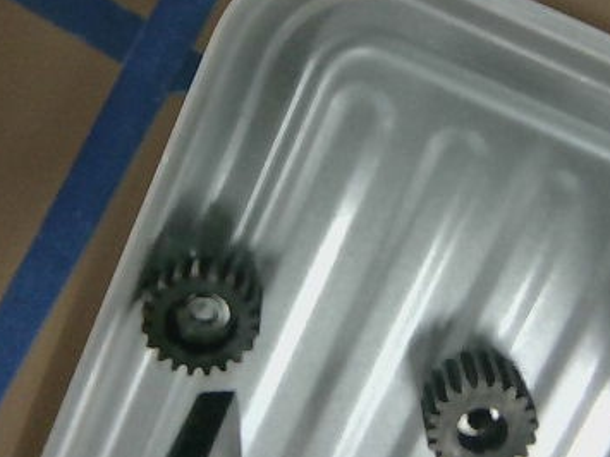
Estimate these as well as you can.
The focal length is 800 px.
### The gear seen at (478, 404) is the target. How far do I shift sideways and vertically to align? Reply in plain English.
0.2 inches to the right and 0.3 inches up in the gripper frame.

